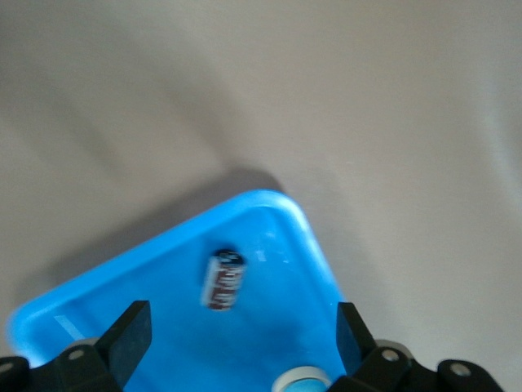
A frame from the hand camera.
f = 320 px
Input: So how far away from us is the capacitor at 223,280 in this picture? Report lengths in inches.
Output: 10.3 in
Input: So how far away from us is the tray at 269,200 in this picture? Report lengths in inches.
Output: 9.6 in
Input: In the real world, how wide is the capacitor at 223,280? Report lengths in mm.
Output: 29 mm
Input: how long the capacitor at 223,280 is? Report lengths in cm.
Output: 5.2 cm
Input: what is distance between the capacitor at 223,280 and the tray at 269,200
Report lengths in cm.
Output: 7.9 cm
